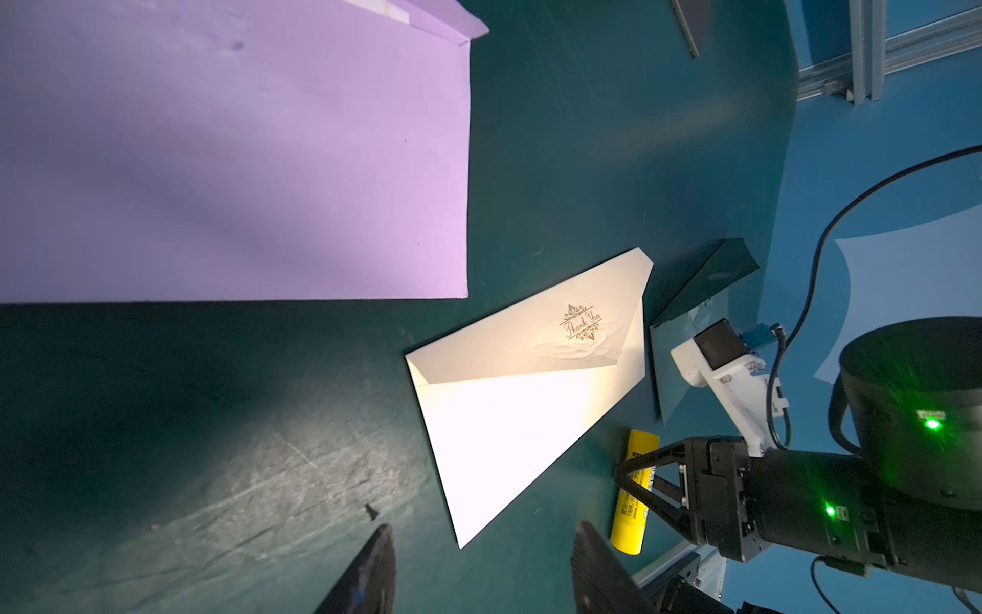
Please say distance from gripper finger tip until the purple envelope seen at column 233, row 146.
about 12.9 centimetres
Would the hand remain short of the yellow glue stick seen at column 642, row 442 following a 7 centimetres forward move along its axis?
yep
Lateral offset direction of the yellow glue stick seen at column 642, row 442 relative to the TCP: left or right?
right
